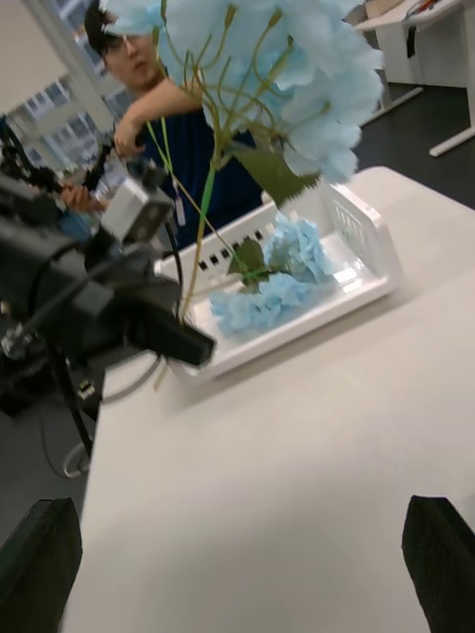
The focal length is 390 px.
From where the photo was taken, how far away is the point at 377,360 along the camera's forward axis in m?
0.503

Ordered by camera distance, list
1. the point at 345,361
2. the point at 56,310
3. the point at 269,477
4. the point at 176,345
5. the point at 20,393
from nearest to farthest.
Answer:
the point at 56,310 < the point at 176,345 < the point at 269,477 < the point at 345,361 < the point at 20,393

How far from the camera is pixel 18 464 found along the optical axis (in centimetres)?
204.4

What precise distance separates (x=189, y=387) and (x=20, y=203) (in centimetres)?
40.8

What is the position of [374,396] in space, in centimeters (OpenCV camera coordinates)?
(17.1, 9.4, 46.7)

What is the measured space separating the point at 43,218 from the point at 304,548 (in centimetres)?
38.9

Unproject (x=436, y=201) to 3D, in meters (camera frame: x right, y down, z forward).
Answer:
(0.367, -0.210, 0.693)

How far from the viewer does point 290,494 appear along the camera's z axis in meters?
0.428

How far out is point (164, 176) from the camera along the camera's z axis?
0.890 feet

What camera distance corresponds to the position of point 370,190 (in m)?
0.839

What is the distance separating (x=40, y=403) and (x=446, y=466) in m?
2.515

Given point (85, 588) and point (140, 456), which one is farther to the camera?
point (140, 456)

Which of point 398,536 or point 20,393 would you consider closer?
point 398,536

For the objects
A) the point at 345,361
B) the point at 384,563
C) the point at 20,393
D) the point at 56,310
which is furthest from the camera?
the point at 20,393

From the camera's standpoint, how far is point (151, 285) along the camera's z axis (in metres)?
0.300

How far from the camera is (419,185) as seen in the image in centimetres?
76.2

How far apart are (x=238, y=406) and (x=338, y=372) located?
5.89 inches

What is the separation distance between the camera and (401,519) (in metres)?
0.358

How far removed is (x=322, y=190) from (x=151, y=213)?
21.30 inches

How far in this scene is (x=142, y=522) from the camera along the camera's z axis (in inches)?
19.41

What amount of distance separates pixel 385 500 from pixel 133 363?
54.2 centimetres

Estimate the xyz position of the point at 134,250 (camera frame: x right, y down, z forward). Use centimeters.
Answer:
(-7.2, -4.9, 28.5)

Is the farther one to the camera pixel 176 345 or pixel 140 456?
pixel 140 456
